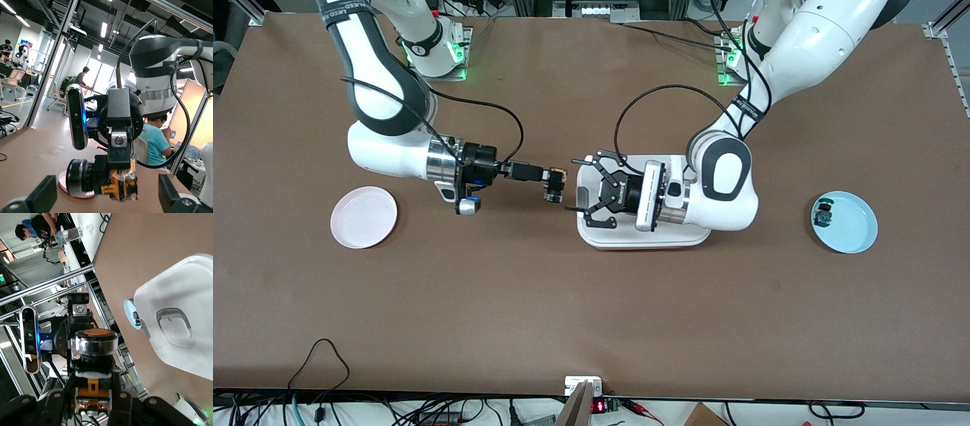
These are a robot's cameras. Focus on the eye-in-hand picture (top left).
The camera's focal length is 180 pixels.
Distance from the fingertips to the orange switch near (118, 183): 41 mm.
